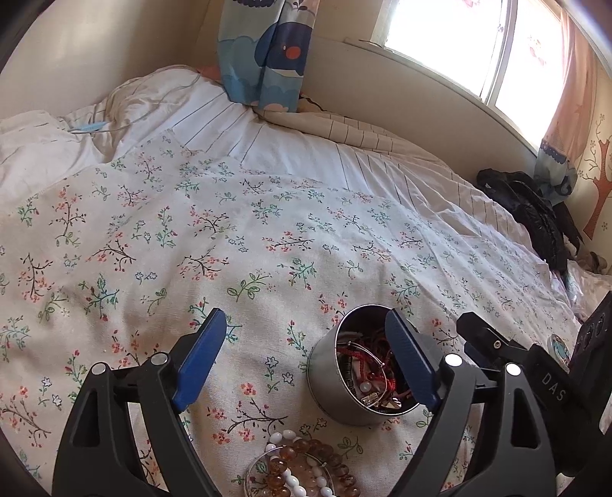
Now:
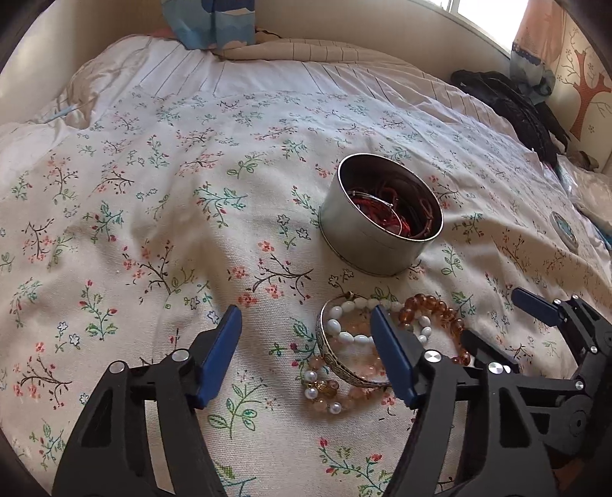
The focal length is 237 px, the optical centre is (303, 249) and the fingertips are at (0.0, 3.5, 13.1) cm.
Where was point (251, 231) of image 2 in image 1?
[237, 369]
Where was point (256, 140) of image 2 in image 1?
[266, 250]
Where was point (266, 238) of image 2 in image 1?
[250, 380]
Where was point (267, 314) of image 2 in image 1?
[236, 453]
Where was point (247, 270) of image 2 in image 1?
[226, 413]
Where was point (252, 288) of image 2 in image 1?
[227, 430]
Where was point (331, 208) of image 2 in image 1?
[322, 357]
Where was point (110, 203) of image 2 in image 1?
[108, 279]
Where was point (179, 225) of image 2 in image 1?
[169, 336]
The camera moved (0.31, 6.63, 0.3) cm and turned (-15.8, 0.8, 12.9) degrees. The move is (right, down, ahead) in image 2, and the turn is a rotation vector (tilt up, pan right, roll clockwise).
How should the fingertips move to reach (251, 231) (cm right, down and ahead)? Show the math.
Match in image 1: (237, 369)
Lens distortion: too large to triangulate
Depth by eye ≈ 16.8 cm
Right of the camera = (x - centre x) * depth / focal length = (251 - 303) * 16.8 / 237 = -3.7 cm
Down from the camera = (y - centre y) * depth / focal length = (231 - 249) * 16.8 / 237 = -1.3 cm
Offset = (right, down, depth) - fingertips = (-3.7, -1.3, 16.8) - (0.0, 3.5, 13.1) = (-3.7, -4.8, 3.7) cm
Between the fingers? no
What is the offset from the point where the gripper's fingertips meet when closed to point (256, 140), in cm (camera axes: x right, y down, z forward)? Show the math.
Match in image 1: (266, 250)
Lens distortion: too large to triangulate
Depth by eye ≈ 24.9 cm
Right of the camera ≈ -5.4 cm
Down from the camera ≈ -12.5 cm
Offset = (right, down, depth) - fingertips = (-5.4, -12.5, 24.9) - (0.0, 3.5, 13.1) = (-5.4, -16.0, 11.8) cm
Between the fingers? no
